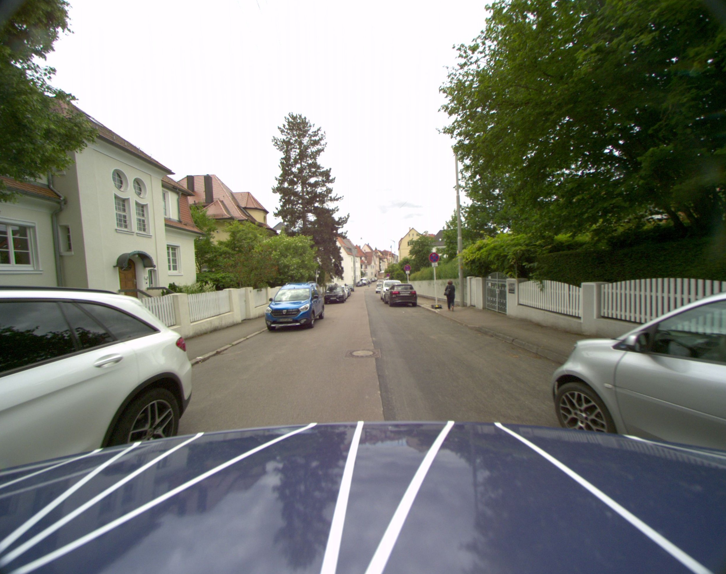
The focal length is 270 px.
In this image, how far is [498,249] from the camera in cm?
1052

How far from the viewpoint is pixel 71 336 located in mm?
1947

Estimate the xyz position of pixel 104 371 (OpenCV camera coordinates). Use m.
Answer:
(-1.98, 0.65, 2.04)

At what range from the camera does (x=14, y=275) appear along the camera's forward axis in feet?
29.3

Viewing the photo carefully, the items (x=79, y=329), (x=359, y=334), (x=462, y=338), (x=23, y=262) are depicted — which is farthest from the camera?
(x=23, y=262)

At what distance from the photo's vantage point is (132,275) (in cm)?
1264

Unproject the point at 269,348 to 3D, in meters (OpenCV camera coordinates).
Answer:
(-2.68, 1.76, 7.64)

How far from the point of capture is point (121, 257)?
38.4 feet

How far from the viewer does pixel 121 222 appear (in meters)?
14.0

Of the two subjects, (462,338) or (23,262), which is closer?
(462,338)

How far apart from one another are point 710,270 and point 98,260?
1787 cm

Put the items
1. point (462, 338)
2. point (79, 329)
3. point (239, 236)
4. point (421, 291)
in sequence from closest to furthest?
point (79, 329), point (462, 338), point (239, 236), point (421, 291)

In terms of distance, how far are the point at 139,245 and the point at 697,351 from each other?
1727 centimetres

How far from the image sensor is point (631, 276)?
241 inches

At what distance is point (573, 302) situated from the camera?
7377 mm

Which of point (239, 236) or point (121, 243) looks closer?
point (121, 243)

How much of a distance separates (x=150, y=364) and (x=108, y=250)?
12.7 m

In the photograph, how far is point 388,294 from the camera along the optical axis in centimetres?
1972

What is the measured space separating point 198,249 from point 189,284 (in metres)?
3.29

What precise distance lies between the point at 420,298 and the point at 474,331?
59.0 feet

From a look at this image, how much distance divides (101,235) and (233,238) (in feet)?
39.2

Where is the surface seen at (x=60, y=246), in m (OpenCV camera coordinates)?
(-11.69, -1.55, 10.28)

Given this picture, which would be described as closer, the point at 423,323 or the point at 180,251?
the point at 423,323
